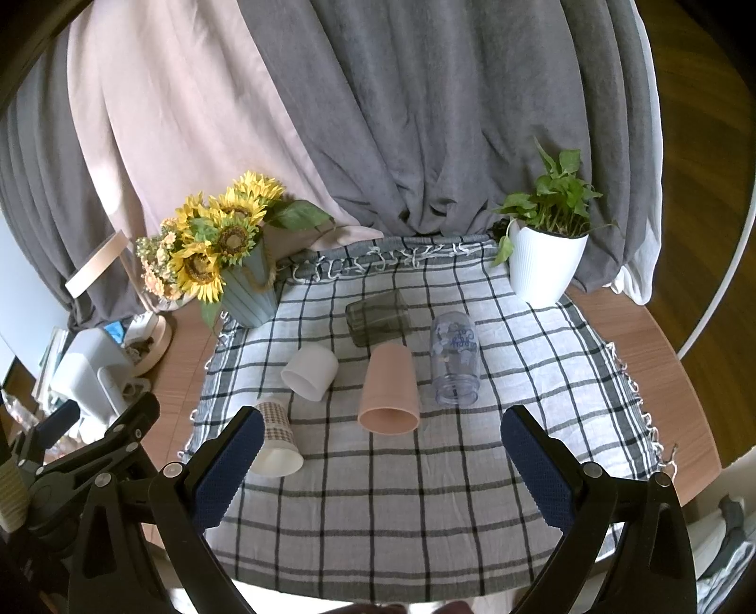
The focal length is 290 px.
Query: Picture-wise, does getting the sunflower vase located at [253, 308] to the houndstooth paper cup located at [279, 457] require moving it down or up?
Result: down
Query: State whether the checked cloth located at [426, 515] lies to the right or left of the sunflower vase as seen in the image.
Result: right
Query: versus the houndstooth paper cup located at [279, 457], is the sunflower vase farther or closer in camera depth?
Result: farther
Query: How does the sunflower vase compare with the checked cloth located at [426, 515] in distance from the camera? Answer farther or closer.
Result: farther
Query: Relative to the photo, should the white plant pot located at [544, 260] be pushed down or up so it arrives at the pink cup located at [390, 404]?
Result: down
